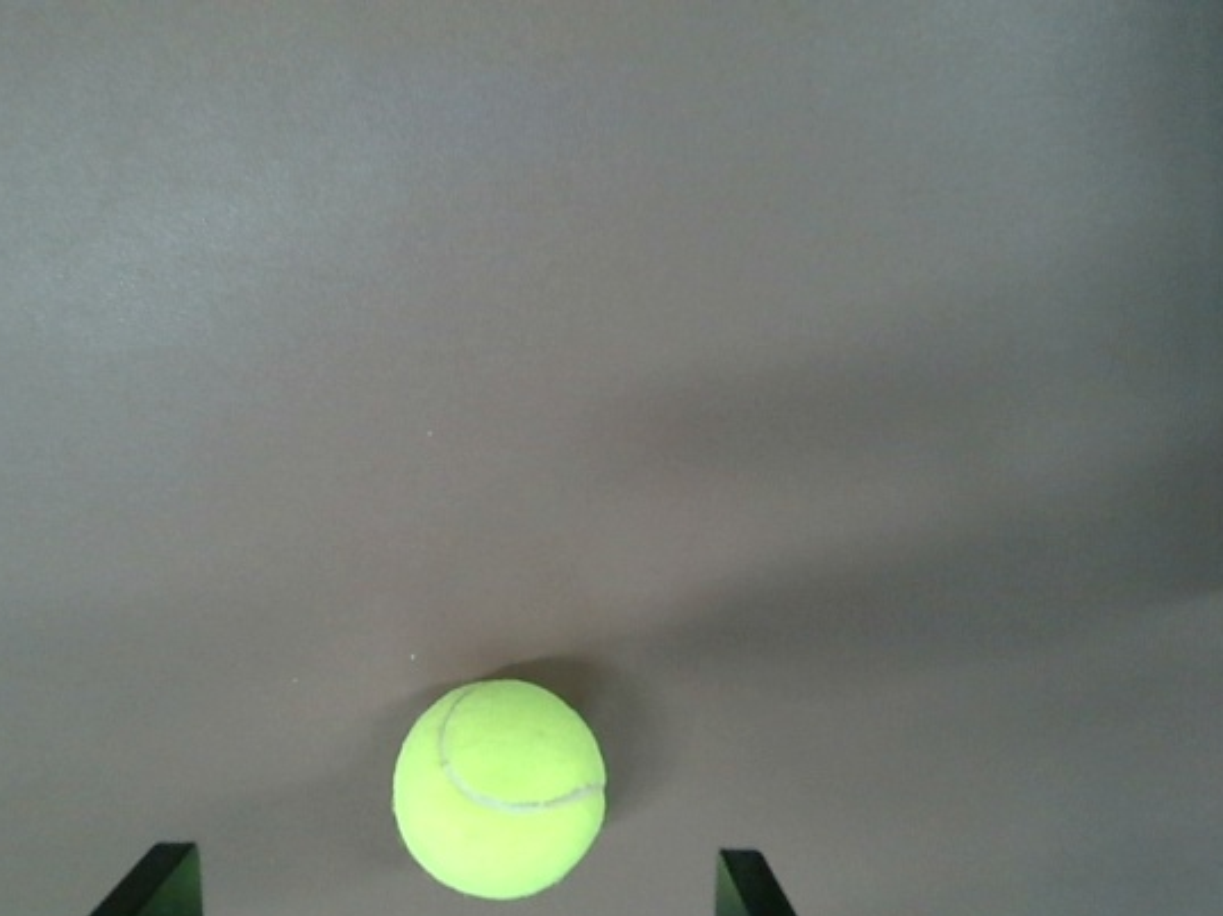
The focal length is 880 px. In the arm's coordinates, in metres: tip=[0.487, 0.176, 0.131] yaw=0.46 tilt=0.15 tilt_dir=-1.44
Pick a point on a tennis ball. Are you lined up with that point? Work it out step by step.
Tennis ball: pixel (501, 767)
Going straight down, the gripper lands at: (506, 628)
Offset right in the picture ≈ 0.001 m
Offset up in the picture ≈ -0.017 m
Picture right, in the arm's axes = (cos(yaw), sin(yaw)) = (cos(0.46), sin(0.46)) = (0.896, 0.444)
Picture up, in the arm's axes = (-sin(yaw), cos(yaw)) = (-0.444, 0.896)
Move = offset right × picture right + offset up × picture up = 0.001 × (0.896, 0.444) + (-0.017) × (-0.444, 0.896) = (0.008, -0.015) m
Goal = tip + move = (0.487, 0.176) + (0.008, -0.015) = (0.495, 0.161) m
Distance to move = √(0.008² + (-0.015)²) = 0.017 m
Lined up (within 0.02 m)? 0.017 < 0.02, so yes
